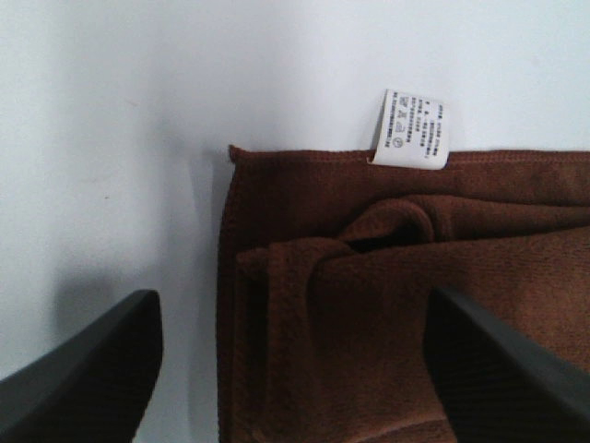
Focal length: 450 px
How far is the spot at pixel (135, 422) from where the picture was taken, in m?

0.095

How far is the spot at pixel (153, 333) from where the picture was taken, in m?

0.104

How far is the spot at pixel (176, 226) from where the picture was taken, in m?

0.153

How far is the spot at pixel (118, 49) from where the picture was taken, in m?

0.150

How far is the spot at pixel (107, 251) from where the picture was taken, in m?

0.147

